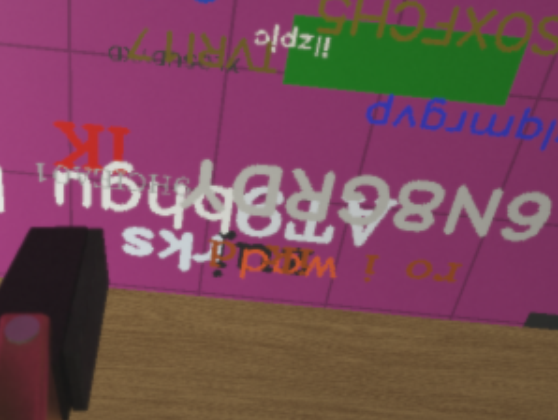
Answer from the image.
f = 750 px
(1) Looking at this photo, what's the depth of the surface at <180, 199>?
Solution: about 224 mm
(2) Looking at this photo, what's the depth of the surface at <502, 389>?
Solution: about 1733 mm
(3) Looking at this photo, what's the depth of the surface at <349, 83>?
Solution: about 202 mm
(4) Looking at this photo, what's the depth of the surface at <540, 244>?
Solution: about 240 mm
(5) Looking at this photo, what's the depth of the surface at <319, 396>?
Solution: about 1734 mm
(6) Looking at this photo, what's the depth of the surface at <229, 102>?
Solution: about 204 mm
